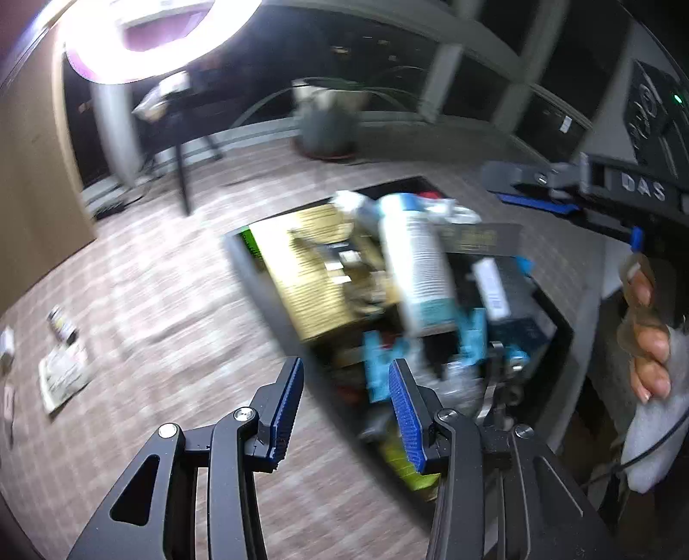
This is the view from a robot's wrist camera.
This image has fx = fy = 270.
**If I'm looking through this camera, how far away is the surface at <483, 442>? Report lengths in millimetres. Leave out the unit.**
63

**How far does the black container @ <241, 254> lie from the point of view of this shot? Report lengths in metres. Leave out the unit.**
0.237

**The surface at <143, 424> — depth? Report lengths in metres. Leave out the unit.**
0.168

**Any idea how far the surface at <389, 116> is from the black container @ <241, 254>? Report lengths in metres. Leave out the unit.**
0.681

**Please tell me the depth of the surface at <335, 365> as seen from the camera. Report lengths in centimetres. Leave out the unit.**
20.7

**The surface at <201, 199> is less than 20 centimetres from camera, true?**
No

